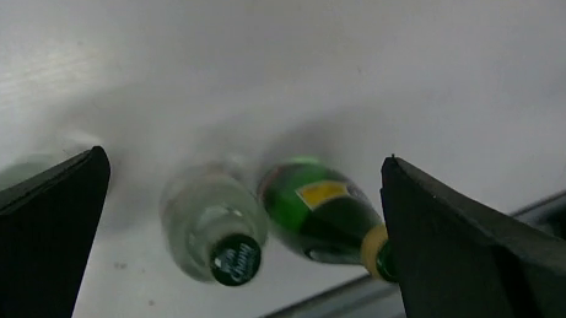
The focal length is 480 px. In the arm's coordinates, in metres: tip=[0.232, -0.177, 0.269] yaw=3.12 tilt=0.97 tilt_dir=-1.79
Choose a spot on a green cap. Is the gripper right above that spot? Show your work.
Green cap: at (235, 257)
Where the gripper would land: (170, 147)
Error right in the image ~ 0.018 m
Error up in the image ~ -0.051 m
Image right, in the arm's axes = (cos(yaw), sin(yaw)) = (cos(3.12), sin(3.12)) = (-1.000, 0.022)
Image up, in the arm's axes = (-sin(yaw), cos(yaw)) = (-0.022, -1.000)
Move = error right * image right + error up * image up = 0.018 * (-1.000, 0.022) + (-0.051) * (-0.022, -1.000) = (-0.017, 0.051) m
Target = tip + move = (0.232, -0.177) + (-0.017, 0.051) = (0.215, -0.126) m
Length of the move = sqrt((-0.017)**2 + 0.051**2) = 0.054 m
Lined up (within 0.02 m)? 0.054 >= 0.02, so no
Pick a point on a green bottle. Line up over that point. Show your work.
Green bottle: at (322, 215)
Where the gripper would land: (170, 147)
Error right in the image ~ 0.081 m
Error up in the image ~ -0.039 m
Image right, in the arm's axes = (cos(yaw), sin(yaw)) = (cos(3.12), sin(3.12)) = (-1.000, 0.022)
Image up, in the arm's axes = (-sin(yaw), cos(yaw)) = (-0.022, -1.000)
Move = error right * image right + error up * image up = 0.081 * (-1.000, 0.022) + (-0.039) * (-0.022, -1.000) = (-0.080, 0.041) m
Target = tip + move = (0.232, -0.177) + (-0.080, 0.041) = (0.152, -0.136) m
Length of the move = sqrt((-0.080)**2 + 0.041**2) = 0.090 m
Lined up before the move (within 0.02 m)? 0.090 >= 0.02, so no
